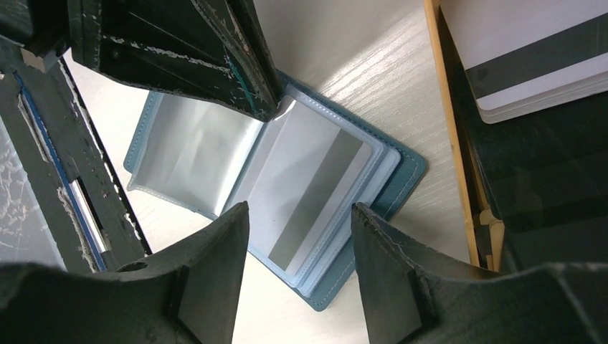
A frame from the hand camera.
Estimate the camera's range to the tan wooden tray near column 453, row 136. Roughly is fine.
The tan wooden tray near column 453, row 136 sits about 10 cm away.

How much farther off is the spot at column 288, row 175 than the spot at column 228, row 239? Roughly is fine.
6 cm farther.

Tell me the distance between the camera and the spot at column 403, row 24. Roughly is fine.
Roughly 14 cm from the viewpoint.

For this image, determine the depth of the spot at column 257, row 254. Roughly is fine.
Roughly 18 cm.

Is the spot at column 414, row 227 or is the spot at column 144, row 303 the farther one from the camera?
The farther one is the spot at column 414, row 227.

